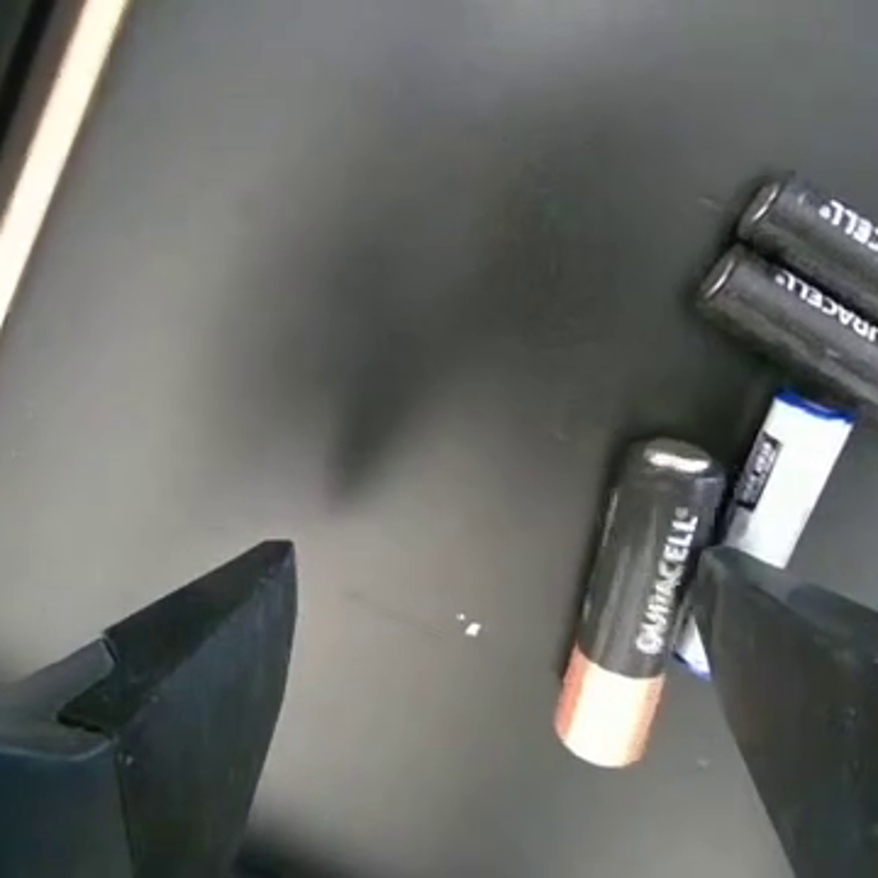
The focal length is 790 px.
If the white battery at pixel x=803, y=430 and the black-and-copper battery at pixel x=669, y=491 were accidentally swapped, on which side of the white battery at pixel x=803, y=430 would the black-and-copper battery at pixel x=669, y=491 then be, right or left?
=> right
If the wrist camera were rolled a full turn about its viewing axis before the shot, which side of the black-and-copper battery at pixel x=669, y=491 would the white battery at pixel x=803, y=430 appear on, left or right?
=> right
